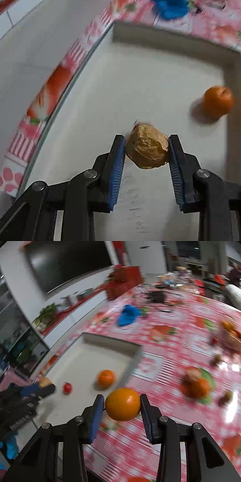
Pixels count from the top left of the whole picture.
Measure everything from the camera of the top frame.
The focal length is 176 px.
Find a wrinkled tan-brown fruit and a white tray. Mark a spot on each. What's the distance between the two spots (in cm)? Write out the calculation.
Wrinkled tan-brown fruit: pixel (147, 151), depth ~ 10.2 cm
White tray: pixel (179, 49), depth ~ 26.1 cm
Offset across the image ~ 11.5 cm
Depth offset = 26.1 - 10.2 = 15.9 cm
Straight-line distance = sqrt(offset across the image**2 + depth offset**2) = sqrt(11.5**2 + 15.9**2) = 19.6 cm
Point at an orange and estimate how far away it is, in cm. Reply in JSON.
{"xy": [217, 102], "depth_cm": 18.3}
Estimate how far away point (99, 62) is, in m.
0.236
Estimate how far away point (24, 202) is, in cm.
5.2
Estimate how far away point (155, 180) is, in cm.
15.6
